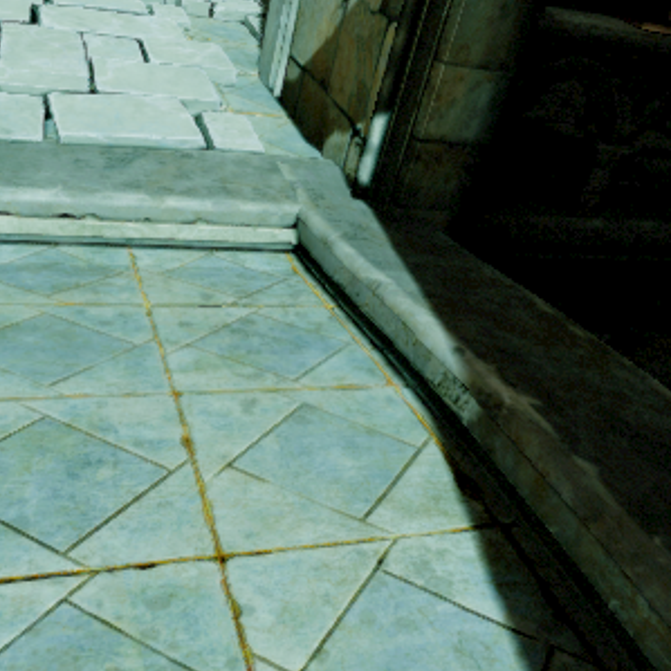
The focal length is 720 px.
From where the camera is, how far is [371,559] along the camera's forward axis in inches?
84.4

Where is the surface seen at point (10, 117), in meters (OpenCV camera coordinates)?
(-1.94, -1.30, 4.03)

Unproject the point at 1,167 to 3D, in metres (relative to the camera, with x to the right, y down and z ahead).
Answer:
(-1.77, -0.89, 3.60)

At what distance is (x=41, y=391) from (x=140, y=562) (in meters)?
0.86

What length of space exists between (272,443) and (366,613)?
27.8 inches

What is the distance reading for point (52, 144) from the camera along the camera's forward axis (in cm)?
395

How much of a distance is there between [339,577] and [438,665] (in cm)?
33

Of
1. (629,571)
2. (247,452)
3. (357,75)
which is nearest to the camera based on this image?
(629,571)

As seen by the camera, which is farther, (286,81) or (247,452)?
(286,81)

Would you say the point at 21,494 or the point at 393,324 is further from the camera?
the point at 393,324

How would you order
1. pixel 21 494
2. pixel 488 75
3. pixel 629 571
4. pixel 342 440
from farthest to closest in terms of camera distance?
1. pixel 488 75
2. pixel 342 440
3. pixel 21 494
4. pixel 629 571

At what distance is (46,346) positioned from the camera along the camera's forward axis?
9.12ft

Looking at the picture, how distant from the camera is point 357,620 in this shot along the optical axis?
195cm

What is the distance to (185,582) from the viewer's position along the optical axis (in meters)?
1.93

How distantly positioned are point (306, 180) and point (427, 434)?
2134 mm

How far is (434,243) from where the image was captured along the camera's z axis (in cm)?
386

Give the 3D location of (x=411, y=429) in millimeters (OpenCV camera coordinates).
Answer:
(273, 340, 2752)

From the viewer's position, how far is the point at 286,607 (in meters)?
1.94

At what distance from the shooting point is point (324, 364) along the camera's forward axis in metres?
3.07

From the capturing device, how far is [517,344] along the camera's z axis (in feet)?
9.25

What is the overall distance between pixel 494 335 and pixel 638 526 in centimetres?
101

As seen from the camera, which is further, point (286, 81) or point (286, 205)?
point (286, 81)

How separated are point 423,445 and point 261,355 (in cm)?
79
